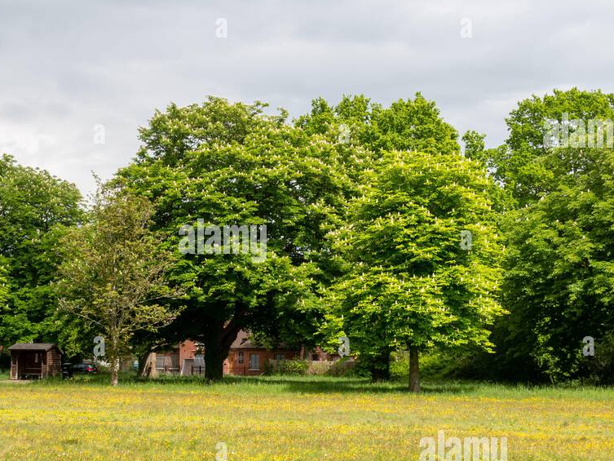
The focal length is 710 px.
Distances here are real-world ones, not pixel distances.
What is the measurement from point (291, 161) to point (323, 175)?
248 centimetres

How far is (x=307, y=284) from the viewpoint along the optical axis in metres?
43.8

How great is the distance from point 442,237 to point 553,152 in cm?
1709

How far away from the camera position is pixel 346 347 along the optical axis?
136 ft

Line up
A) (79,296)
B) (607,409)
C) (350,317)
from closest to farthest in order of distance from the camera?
(607,409), (350,317), (79,296)

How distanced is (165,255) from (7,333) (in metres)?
27.0

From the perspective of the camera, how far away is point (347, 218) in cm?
4718

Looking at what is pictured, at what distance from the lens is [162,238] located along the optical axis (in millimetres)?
46545

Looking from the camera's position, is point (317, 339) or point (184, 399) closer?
point (184, 399)

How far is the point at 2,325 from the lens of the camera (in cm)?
6290

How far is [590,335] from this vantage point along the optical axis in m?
49.9

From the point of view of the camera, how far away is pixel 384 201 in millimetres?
41422

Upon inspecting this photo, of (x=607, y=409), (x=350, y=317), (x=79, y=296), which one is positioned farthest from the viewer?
(x=79, y=296)

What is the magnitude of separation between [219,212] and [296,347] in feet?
50.5

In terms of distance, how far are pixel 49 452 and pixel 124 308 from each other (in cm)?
2992

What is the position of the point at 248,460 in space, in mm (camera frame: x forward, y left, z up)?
(13524, 1132, -4474)

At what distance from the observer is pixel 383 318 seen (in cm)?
3852

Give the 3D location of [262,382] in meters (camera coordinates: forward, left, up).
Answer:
(47.83, 2.99, -10.34)

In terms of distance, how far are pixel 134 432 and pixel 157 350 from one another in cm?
3545

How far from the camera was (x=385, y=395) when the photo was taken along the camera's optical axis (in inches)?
1453

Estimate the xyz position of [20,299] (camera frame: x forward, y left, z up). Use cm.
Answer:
(6296, 2644, -627)

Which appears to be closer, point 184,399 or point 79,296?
point 184,399

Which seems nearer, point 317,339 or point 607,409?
point 607,409
